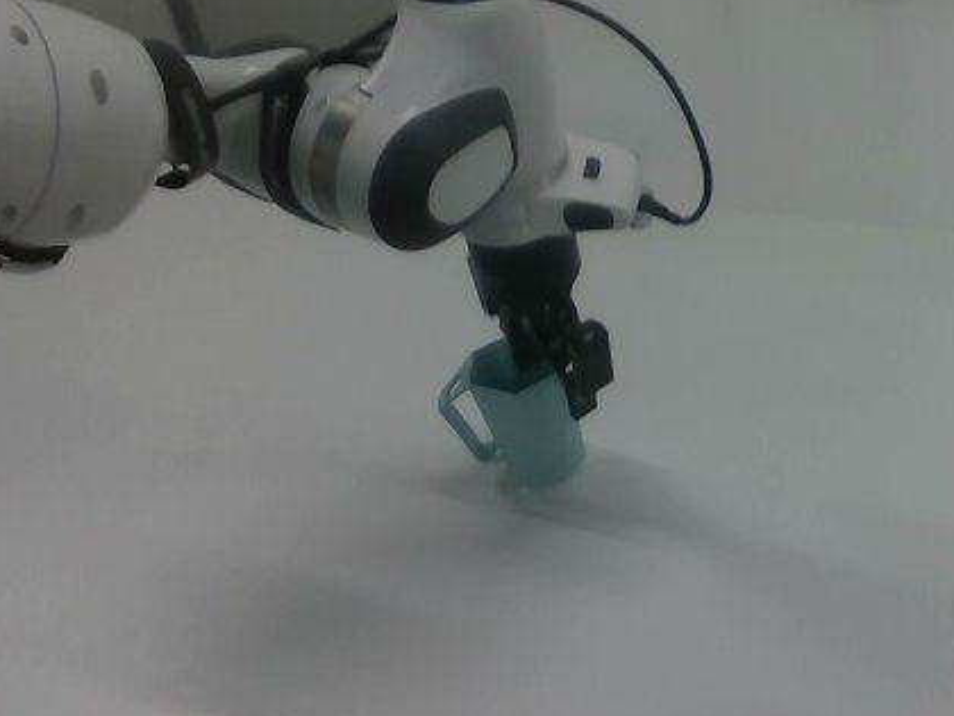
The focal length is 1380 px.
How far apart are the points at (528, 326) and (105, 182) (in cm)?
41.0
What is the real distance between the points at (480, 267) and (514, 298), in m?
0.031
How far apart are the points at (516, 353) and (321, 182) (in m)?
0.306
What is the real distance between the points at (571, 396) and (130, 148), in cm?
45.8
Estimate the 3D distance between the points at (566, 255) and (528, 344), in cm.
14.3
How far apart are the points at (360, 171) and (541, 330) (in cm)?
24.3
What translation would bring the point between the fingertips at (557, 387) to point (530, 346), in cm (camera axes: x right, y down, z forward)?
-2.2, -3.1, 1.0
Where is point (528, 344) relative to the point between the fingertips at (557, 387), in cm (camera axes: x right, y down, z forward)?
-2.3, -3.2, 0.7
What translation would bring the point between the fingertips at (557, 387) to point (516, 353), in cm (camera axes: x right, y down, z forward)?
-3.1, -2.6, 0.4
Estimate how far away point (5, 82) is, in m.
0.536
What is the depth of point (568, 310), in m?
0.954
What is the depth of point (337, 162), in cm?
76.5
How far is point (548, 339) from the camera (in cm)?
97.6
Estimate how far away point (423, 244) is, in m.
0.796
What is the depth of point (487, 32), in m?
0.790
